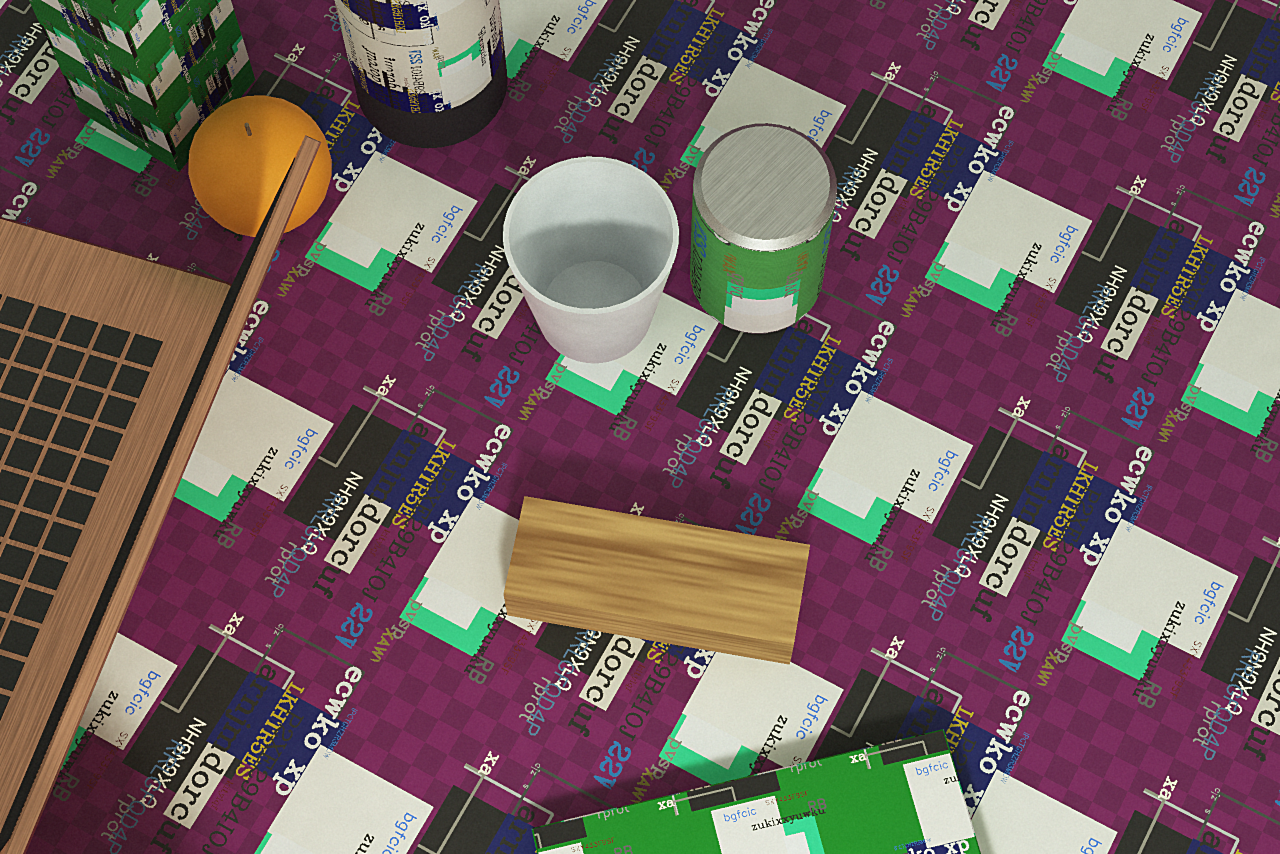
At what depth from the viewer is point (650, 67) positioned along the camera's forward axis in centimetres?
132.1

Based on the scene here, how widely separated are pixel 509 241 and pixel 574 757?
0.878ft

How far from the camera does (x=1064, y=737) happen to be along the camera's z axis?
1171mm

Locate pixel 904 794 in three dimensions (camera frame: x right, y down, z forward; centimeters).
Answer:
(13.2, 18.3, 113.6)

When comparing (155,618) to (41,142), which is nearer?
(155,618)

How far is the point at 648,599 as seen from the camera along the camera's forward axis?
116.2 centimetres

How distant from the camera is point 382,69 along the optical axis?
122.9 centimetres

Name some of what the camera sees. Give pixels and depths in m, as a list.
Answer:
- cup [591, 254]: 1.265 m
- can [761, 227]: 1.159 m

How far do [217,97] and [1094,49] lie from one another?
50.6 cm

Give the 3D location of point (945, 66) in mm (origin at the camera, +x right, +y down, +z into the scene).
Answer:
(177, -209, 1321)

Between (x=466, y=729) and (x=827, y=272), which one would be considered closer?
(x=466, y=729)

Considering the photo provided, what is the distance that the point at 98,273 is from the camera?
125.9cm

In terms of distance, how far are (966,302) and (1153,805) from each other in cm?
29.3

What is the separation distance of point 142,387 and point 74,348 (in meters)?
0.046

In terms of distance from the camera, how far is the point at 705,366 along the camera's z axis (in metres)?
1.250

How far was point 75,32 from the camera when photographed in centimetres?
120.1

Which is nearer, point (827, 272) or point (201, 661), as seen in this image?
point (201, 661)

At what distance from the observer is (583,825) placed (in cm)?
113.1
